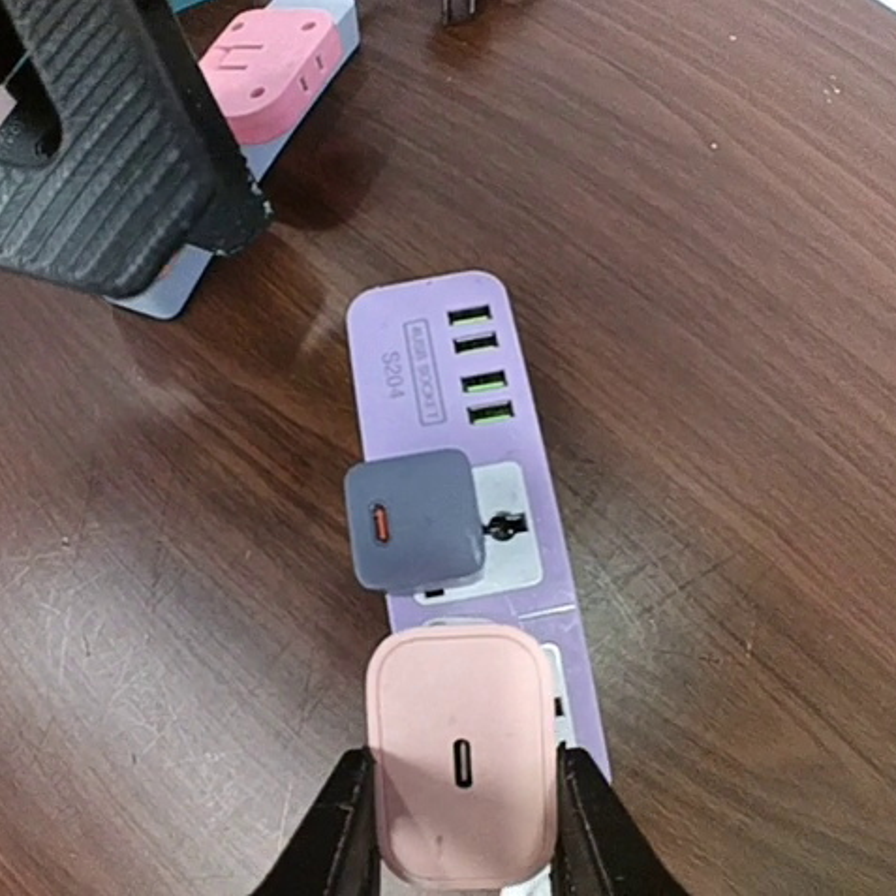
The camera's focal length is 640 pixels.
If a person described the purple power strip seen at (x=436, y=355) as being to the left of the pink plug seen at (x=275, y=59) here, did they make an error?

Yes.

Would a camera move just long enough to touch the pink plug seen at (x=275, y=59) be too short to touch the dark grey plug seen at (x=416, y=525)?

No.

After turning the image 90 degrees counterclockwise, is the purple power strip seen at (x=436, y=355) below or above the pink plug seen at (x=275, y=59)?

Above.

